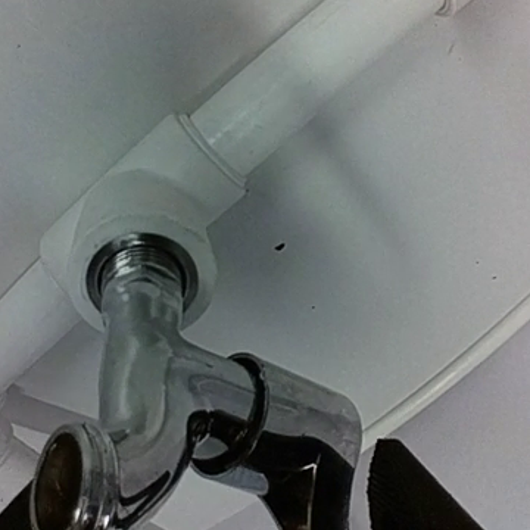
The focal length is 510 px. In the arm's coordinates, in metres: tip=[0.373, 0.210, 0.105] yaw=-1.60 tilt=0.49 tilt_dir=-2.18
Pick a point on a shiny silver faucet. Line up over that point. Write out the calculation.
Shiny silver faucet: at (259, 429)
Spot straight below the gripper: (244, 463)
Offset right in the image ~ 0.004 m
Offset up in the image ~ 0.011 m
Image right, in the arm's axes = (cos(yaw), sin(yaw)) = (cos(-1.60), sin(-1.60)) = (-0.029, -1.000)
Image up, in the arm's axes = (-sin(yaw), cos(yaw)) = (1.000, -0.029)
Move = offset right * image right + offset up * image up = 0.004 * (-0.029, -1.000) + 0.011 * (1.000, -0.029) = (0.011, -0.004) m
Target = tip + move = (0.373, 0.210) + (0.011, -0.004) = (0.384, 0.206) m
Length of the move = sqrt(0.011**2 + (-0.004)**2) = 0.012 m
Already lined up (within 0.02 m)? 0.012 < 0.02, so yes
